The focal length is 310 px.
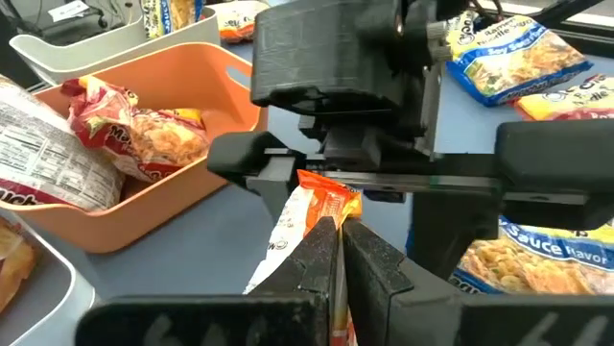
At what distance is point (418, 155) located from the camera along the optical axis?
0.458ft

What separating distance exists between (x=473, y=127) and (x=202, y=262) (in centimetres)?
30.4

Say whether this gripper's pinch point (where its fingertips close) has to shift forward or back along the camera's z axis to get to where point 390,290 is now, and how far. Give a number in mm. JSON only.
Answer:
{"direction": "back", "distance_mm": 50}

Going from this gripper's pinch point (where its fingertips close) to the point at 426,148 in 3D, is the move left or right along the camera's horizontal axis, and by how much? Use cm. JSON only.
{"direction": "right", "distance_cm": 4.3}

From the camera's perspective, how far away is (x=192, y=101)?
345 millimetres

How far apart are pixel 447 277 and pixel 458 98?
0.981 ft

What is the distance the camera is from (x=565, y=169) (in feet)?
0.33

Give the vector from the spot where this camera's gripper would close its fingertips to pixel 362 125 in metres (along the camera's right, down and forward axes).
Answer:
(0.012, -0.040, 0.023)

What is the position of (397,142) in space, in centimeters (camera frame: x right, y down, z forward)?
(3.9, -1.5, 13.8)

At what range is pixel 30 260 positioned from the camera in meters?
0.22

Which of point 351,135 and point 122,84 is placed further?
point 122,84

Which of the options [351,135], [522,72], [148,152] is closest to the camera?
[351,135]

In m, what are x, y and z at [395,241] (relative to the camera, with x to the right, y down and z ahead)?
(0.067, 0.052, 0.244)

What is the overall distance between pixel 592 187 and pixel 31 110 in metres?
0.31

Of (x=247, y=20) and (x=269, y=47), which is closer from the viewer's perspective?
(x=269, y=47)

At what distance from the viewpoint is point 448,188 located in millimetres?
117

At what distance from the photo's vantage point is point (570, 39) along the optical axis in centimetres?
45.0

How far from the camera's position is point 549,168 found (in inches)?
3.98

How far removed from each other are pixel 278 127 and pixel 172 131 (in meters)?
0.12

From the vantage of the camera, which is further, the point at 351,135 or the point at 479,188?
the point at 351,135

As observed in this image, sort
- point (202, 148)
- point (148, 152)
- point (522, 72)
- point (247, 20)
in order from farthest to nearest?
point (247, 20)
point (522, 72)
point (202, 148)
point (148, 152)

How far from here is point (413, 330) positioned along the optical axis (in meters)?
0.05

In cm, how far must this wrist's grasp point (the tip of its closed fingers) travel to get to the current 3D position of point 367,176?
4.9

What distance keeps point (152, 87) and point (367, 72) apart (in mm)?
286

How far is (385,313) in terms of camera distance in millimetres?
61

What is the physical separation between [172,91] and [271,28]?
0.26m

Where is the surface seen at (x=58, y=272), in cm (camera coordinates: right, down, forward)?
(-18.8, 7.2, 22.9)
